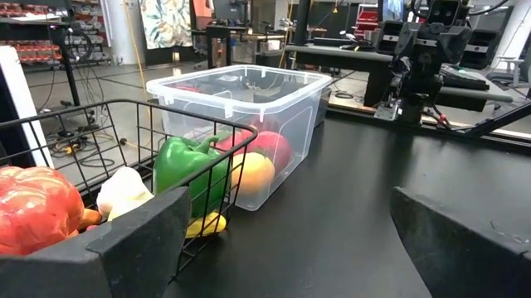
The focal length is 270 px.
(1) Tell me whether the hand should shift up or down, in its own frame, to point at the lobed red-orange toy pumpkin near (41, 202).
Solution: down
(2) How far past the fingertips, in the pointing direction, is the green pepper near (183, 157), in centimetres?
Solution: 13.0
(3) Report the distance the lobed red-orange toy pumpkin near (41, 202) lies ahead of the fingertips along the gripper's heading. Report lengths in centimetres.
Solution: 6.0
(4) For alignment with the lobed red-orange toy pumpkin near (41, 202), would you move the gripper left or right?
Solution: left
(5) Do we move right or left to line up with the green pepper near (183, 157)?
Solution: left
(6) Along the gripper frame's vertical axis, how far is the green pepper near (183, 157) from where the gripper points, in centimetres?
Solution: down 3.3
